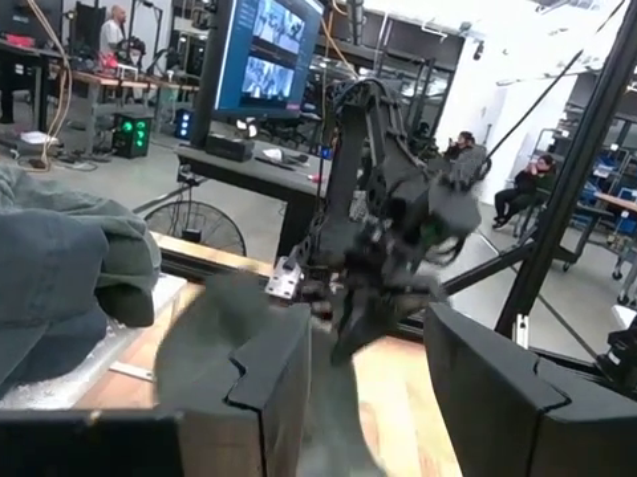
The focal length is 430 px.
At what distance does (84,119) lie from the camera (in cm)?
462.3

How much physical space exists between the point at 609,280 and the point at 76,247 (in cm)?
628.1

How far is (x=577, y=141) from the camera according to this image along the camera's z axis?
0.67 meters

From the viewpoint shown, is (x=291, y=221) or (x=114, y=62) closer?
(x=291, y=221)

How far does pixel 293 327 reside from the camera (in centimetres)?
8.9

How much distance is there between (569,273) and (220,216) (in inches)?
184.19

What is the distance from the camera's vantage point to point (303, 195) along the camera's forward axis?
113.9cm

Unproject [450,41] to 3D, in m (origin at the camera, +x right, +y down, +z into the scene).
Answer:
(1.615, -2.407, 5.224)

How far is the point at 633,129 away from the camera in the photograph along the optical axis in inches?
205.28

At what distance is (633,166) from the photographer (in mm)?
5244

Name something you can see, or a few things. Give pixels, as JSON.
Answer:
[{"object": "hat", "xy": [193, 347]}]

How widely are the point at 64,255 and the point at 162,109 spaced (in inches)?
242.89

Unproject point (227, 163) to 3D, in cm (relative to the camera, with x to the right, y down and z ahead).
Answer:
(-24.9, -20.6, 119.0)

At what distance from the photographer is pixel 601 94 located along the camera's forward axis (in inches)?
25.13

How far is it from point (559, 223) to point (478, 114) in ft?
17.56

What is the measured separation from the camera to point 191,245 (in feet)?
3.08

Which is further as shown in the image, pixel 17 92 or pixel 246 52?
pixel 17 92

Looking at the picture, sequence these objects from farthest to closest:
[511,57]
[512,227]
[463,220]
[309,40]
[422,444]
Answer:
1. [512,227]
2. [511,57]
3. [309,40]
4. [422,444]
5. [463,220]
